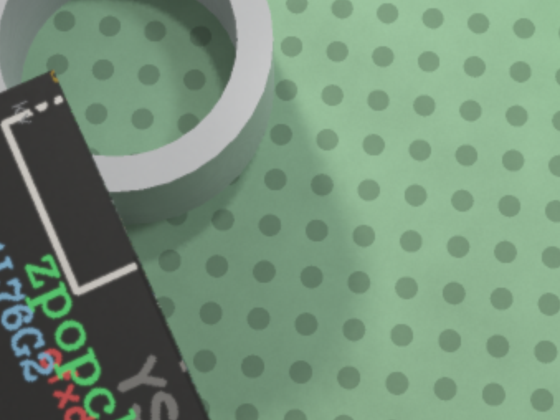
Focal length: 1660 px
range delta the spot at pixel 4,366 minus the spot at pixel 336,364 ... -22.3 centimeters
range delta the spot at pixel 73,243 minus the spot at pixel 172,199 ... -20.5 centimeters
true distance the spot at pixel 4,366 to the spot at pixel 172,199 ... 21.3 centimeters
